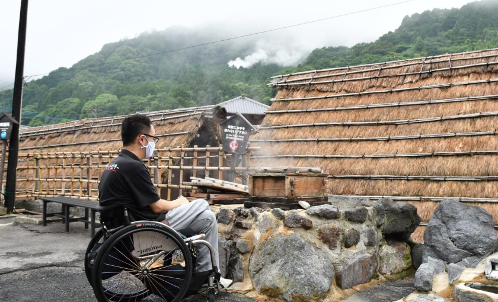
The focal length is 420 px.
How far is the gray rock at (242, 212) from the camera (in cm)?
346.9
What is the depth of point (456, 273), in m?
3.17
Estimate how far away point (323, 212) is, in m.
3.23
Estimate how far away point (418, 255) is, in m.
4.12
